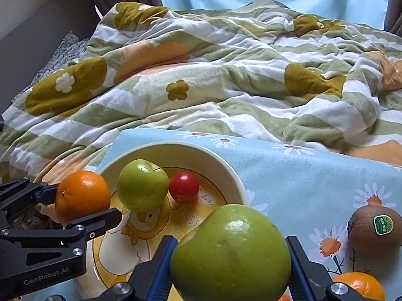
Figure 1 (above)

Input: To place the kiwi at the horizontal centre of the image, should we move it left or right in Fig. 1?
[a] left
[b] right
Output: a
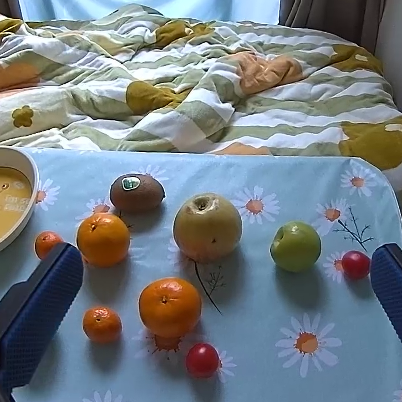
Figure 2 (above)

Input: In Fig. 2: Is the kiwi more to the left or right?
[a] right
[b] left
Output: b
